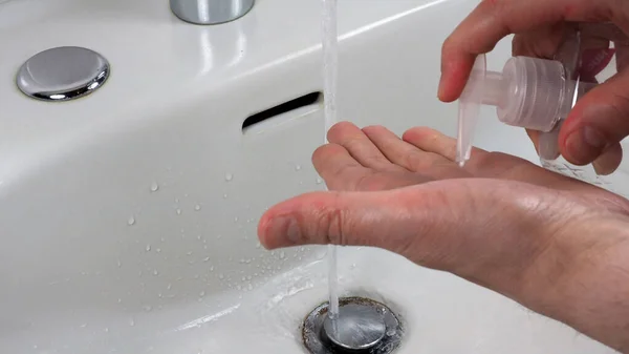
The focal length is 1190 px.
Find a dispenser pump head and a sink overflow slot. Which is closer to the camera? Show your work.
Dispenser pump head: at (470, 109), depth ≈ 45.8 cm
Sink overflow slot: at (282, 109), depth ≈ 57.9 cm
Depths: 45.8 < 57.9
Answer: dispenser pump head
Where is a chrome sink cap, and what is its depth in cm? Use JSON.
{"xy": [63, 74], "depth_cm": 54.4}
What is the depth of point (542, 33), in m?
0.488
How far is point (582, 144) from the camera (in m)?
0.446
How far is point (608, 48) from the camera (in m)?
0.488
